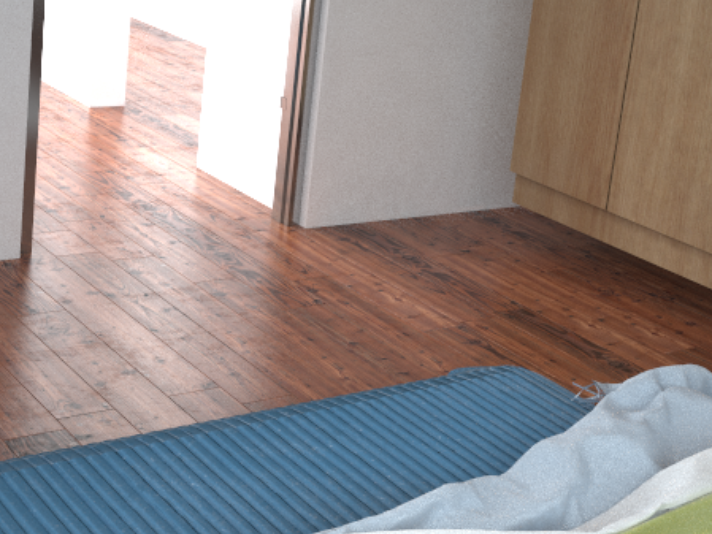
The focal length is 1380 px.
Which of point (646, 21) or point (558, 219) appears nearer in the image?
point (646, 21)

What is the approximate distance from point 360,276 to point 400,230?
0.50m

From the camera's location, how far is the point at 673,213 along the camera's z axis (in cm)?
390

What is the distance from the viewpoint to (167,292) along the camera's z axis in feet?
12.2

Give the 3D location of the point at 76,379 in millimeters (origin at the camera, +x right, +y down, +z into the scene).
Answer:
(-624, 249, 3138)

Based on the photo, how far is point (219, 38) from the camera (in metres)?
4.72

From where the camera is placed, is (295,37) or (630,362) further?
(295,37)

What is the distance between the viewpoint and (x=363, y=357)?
135 inches

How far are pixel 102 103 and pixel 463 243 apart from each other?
6.38ft

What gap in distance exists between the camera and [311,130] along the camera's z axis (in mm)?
4297

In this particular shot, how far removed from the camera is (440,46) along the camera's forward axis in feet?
14.6

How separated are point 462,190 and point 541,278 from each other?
2.14ft

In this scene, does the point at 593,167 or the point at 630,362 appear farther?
the point at 593,167

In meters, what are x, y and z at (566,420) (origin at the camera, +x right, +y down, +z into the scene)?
(0.37, 0.27, 2.48)

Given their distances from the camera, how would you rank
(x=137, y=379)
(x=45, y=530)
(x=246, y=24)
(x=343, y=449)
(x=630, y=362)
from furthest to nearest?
(x=246, y=24)
(x=630, y=362)
(x=137, y=379)
(x=343, y=449)
(x=45, y=530)

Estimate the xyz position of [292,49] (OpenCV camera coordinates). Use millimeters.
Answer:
(-197, -674, 4247)

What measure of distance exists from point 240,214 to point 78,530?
8.36ft

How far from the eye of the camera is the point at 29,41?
3.64 metres

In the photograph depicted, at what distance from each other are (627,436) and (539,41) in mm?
2264

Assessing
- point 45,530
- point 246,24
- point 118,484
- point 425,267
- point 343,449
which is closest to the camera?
point 45,530

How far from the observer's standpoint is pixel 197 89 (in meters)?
6.17

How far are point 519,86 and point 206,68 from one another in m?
1.09

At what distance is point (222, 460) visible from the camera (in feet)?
7.20
